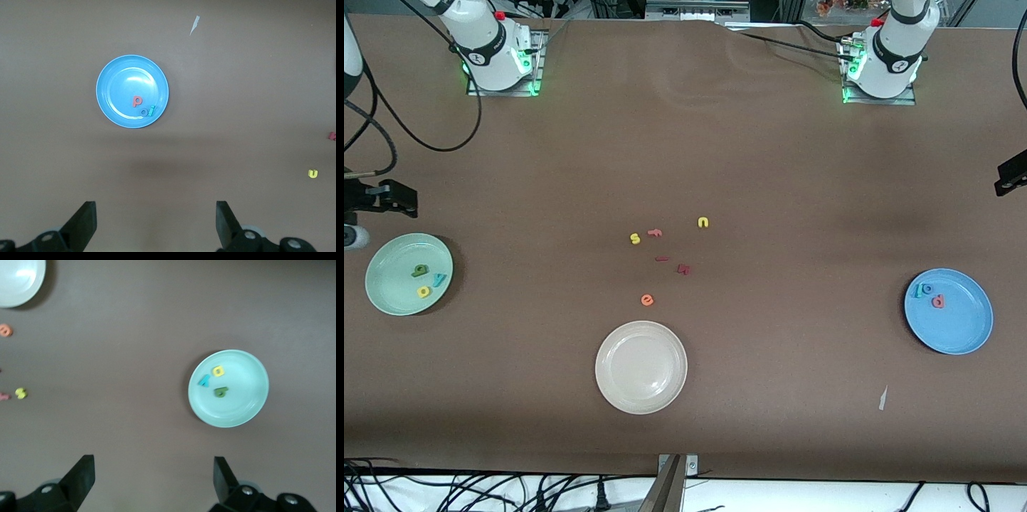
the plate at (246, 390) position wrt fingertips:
Right 21.3 cm; up 0.7 cm; forward 36.1 cm.
